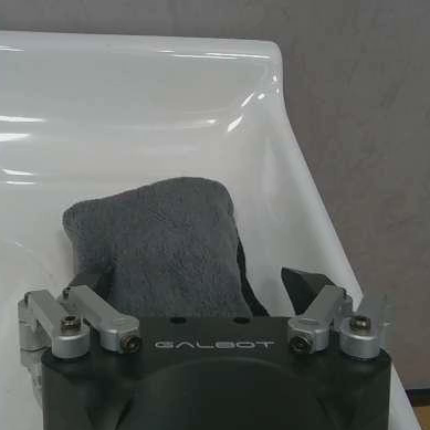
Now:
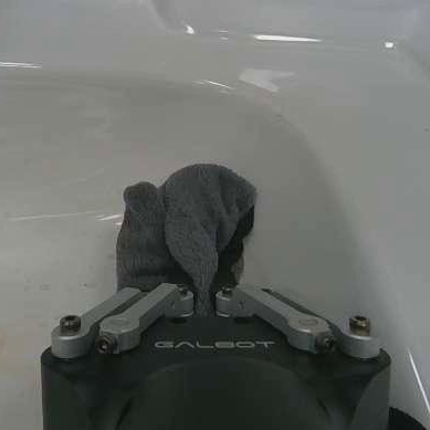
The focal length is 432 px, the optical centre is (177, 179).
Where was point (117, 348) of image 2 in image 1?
on the gripper
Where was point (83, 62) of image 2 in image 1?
out of view
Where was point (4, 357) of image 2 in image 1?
out of view
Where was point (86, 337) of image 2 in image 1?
on the gripper
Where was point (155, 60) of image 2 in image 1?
out of view
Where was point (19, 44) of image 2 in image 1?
out of view
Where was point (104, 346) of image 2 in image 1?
on the gripper
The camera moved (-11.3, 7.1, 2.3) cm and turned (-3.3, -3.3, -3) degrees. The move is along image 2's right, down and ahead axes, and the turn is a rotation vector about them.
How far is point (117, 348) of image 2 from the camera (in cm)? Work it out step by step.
In image 1: it moves with the camera, so can't triangulate
Estimated depth ≈ 11.6 cm
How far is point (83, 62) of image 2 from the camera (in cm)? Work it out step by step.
In image 1: out of view, so can't triangulate
Estimated depth ≈ 25.8 cm
